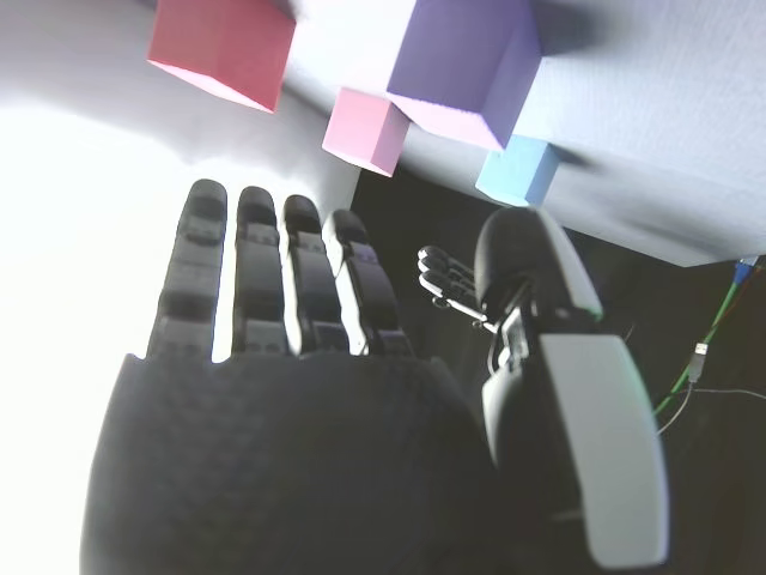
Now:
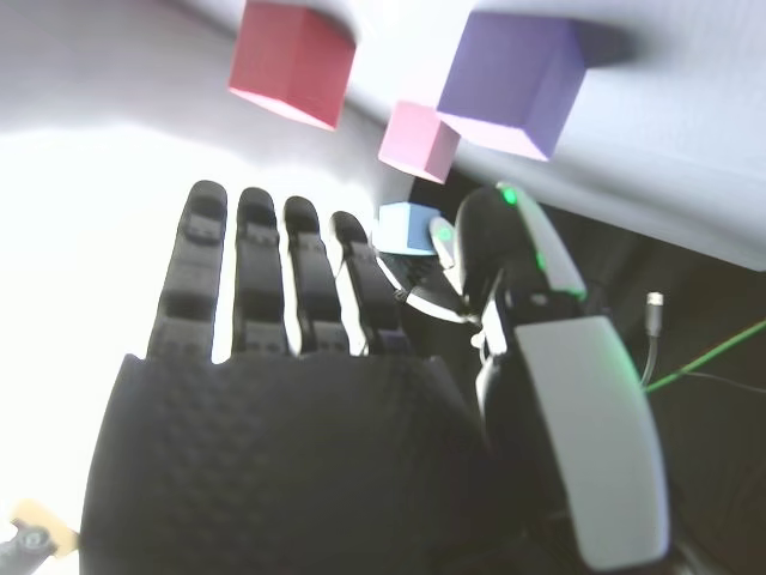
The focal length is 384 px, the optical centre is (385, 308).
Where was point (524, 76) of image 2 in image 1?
[481, 59]
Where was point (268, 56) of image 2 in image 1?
[195, 27]
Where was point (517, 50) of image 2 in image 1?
[473, 31]
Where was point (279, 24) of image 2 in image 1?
out of view
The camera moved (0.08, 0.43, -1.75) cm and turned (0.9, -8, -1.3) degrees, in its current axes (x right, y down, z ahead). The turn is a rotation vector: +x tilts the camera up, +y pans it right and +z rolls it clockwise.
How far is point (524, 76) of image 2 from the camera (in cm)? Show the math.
Match in image 1: (481, 59)
Lens distortion: too large to triangulate
Depth ~ 16.1 cm
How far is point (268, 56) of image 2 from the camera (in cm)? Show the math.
Match in image 1: (195, 27)
Lens distortion: too large to triangulate
Depth ~ 24.3 cm
